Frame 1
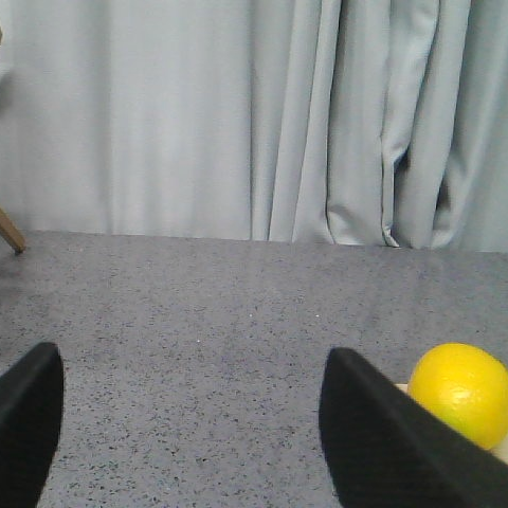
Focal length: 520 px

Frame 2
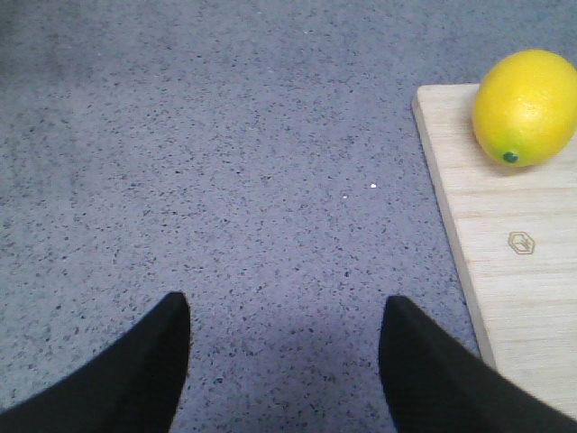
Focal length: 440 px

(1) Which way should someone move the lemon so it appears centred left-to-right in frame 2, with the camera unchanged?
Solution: left
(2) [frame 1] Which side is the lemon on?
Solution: right
